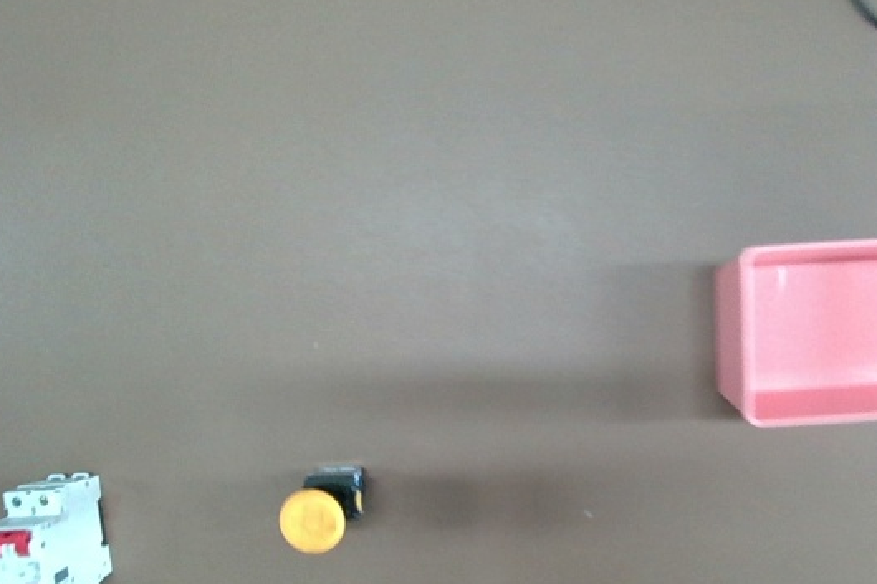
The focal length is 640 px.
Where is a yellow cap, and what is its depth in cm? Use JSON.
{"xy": [311, 515], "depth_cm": 38.2}
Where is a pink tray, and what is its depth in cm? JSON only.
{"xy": [838, 330], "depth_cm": 45.4}
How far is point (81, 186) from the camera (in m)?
0.430
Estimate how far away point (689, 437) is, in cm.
46.3
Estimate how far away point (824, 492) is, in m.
0.471
